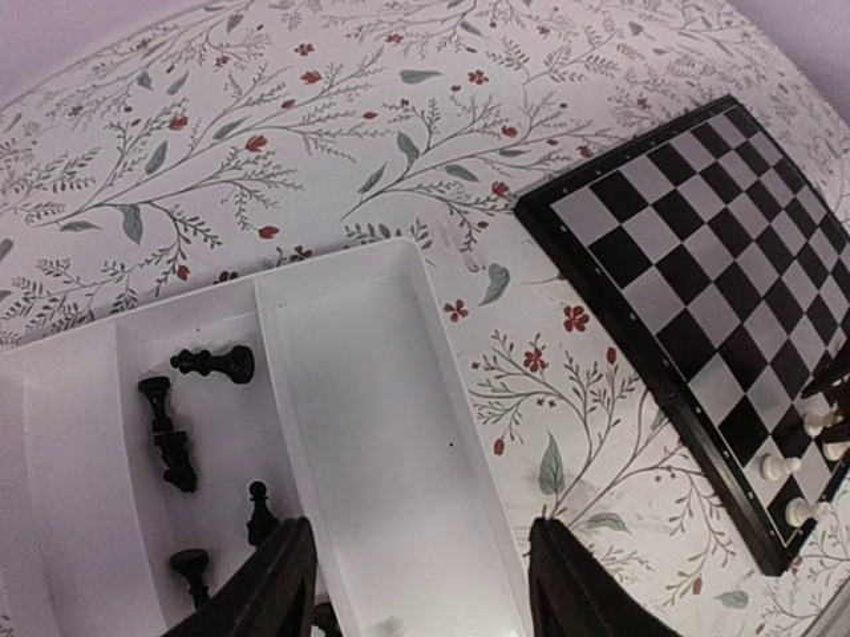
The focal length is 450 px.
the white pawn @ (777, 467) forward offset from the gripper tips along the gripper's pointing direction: 0.073 m
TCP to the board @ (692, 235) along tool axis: 0.188 m
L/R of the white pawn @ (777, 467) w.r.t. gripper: right
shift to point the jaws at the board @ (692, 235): right: 0.174 m / up: 0.022 m
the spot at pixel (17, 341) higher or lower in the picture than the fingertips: higher
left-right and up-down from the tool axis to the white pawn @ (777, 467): right: 0.202 m / down: 0.075 m
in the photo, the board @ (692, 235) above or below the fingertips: above
